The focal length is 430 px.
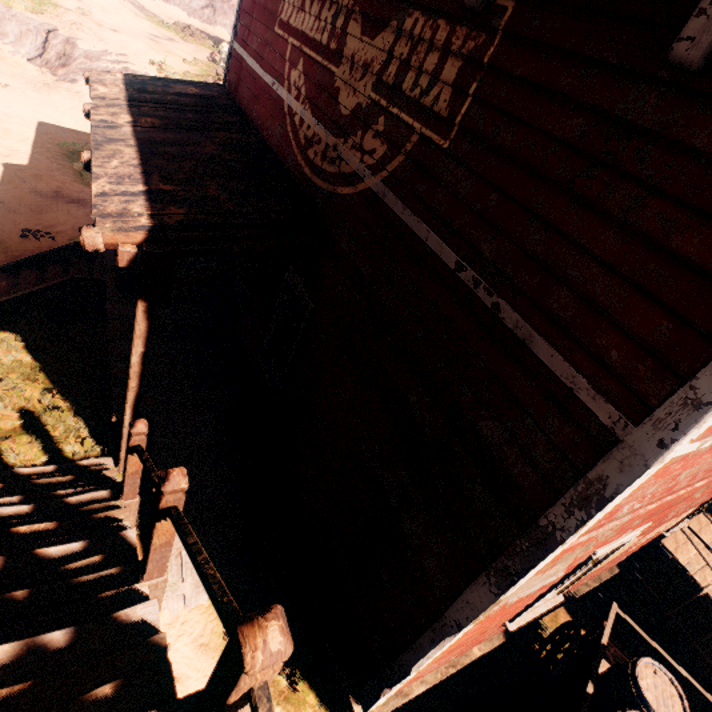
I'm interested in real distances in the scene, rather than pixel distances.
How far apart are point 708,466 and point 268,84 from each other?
7.47 metres

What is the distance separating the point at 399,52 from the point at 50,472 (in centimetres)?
649

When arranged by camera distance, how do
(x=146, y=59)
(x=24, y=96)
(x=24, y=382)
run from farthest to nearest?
(x=146, y=59) → (x=24, y=96) → (x=24, y=382)

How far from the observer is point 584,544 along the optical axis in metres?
3.14

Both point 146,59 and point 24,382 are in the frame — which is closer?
point 24,382

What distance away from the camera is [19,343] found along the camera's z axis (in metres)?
7.32

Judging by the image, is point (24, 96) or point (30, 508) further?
point (24, 96)

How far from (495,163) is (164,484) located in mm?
3002

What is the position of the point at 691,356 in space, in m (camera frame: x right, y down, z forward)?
(1.60, 0.00, 1.92)

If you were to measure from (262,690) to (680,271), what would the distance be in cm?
245

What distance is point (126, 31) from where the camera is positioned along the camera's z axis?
20452 millimetres

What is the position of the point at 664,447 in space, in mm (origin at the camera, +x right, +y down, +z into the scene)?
(1520, 443, 2007)

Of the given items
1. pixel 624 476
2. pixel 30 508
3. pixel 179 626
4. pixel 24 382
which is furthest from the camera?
pixel 24 382

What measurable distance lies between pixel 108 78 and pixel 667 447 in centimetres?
984

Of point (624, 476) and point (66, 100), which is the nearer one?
point (624, 476)

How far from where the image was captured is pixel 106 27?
19597 mm

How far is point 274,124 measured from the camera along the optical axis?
6449 millimetres

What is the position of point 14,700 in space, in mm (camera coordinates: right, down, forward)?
(-1623, 1644, 2250)

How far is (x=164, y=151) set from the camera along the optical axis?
5.74 metres

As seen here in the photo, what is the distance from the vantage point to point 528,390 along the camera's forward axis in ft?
8.81

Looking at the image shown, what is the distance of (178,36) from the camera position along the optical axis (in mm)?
24357

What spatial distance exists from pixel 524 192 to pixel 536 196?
103 millimetres

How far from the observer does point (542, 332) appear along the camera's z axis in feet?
8.50
